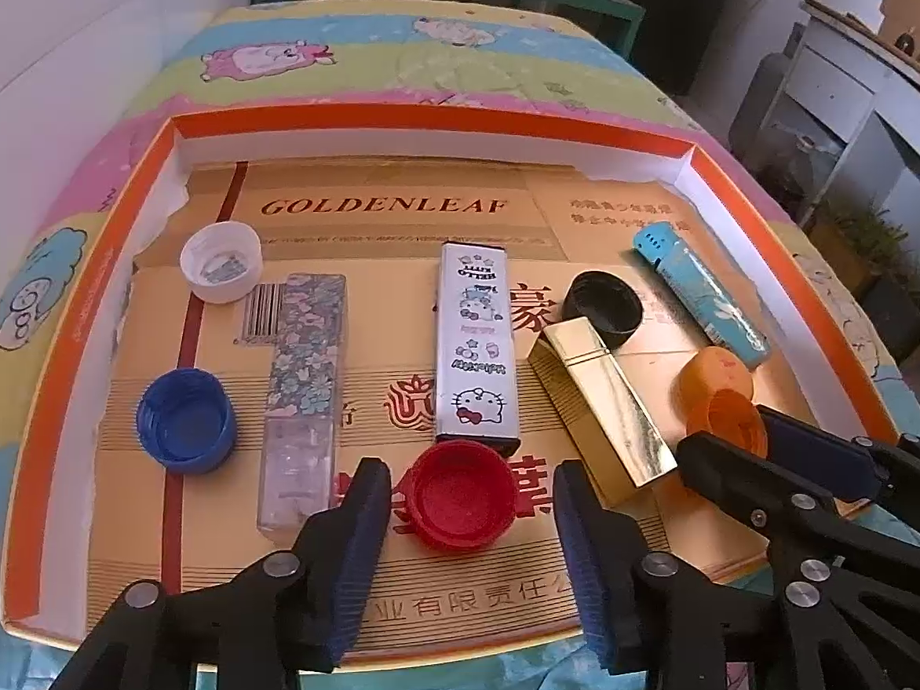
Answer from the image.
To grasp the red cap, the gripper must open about 1.2 in.
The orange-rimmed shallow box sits 8.5 in from the camera.
